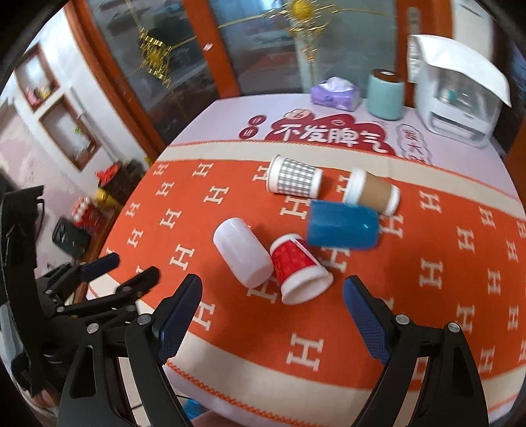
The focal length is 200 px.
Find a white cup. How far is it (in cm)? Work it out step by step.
Position in the image: (240, 248)
Endpoints: (221, 224), (264, 282)
Span in pixels = √((264 - 221)² + (282 - 224)²) = 72 px
Actual span ≈ 10.8 cm
Distance from the camera = focal length × actual span / span in pixels = 200 × 10.8 / 72 = 30.0 cm
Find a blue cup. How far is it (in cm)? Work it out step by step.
Position in the image: (335, 224)
Endpoints: (340, 247), (346, 204)
Span in pixels = √((346 - 340)² + (247 - 204)²) = 43 px
Actual span ≈ 6.4 cm
Distance from the camera = focal length × actual span / span in pixels = 200 × 6.4 / 43 = 29.8 cm
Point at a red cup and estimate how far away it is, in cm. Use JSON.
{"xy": [304, 279], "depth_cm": 22.9}
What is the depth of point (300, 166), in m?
0.335
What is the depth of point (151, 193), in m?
0.493
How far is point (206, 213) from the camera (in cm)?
40.6
